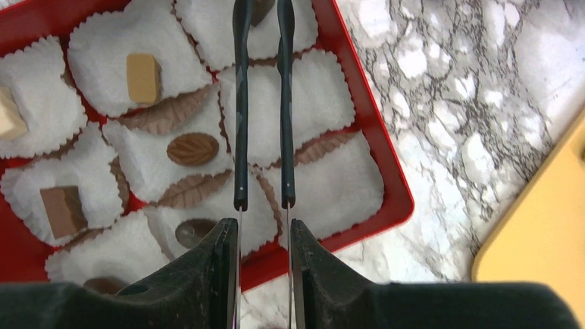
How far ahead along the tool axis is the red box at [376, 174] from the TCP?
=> Close to 7.4 cm.
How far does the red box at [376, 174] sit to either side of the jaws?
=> Approximately 7.7 cm to the right.
